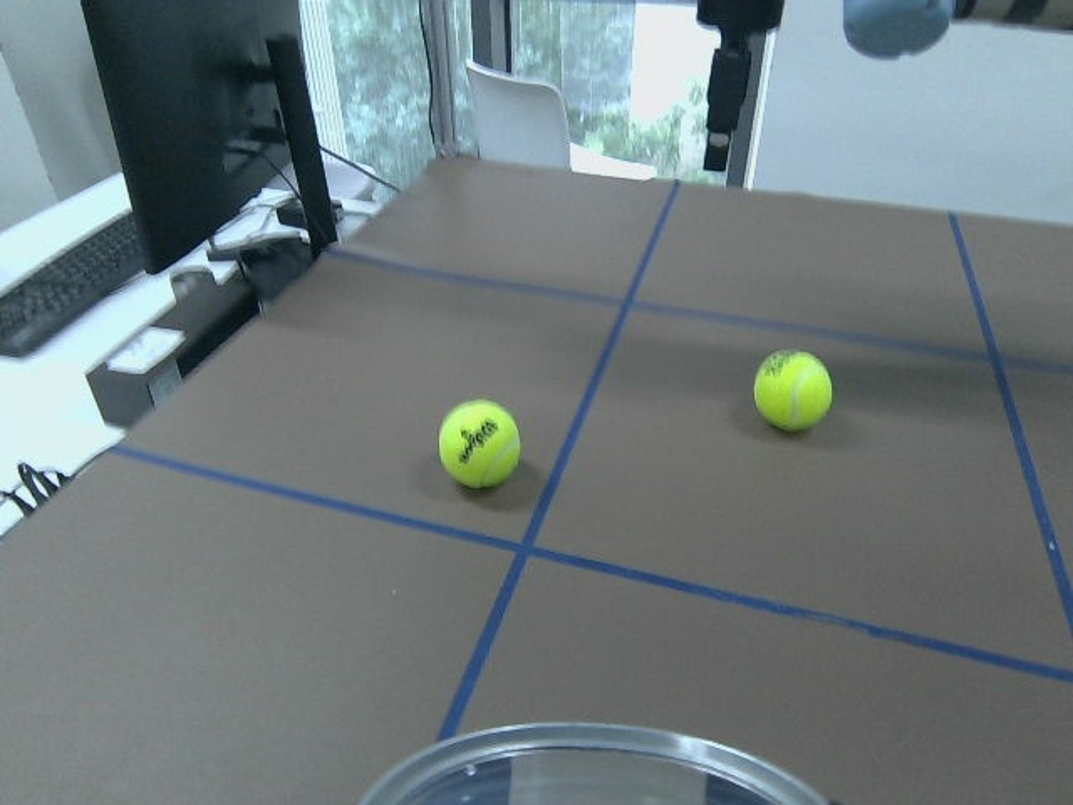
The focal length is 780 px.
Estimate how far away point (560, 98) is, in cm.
188.9
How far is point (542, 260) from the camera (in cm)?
100.8
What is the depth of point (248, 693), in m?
0.51
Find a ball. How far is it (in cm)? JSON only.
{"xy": [478, 431], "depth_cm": 62.9}
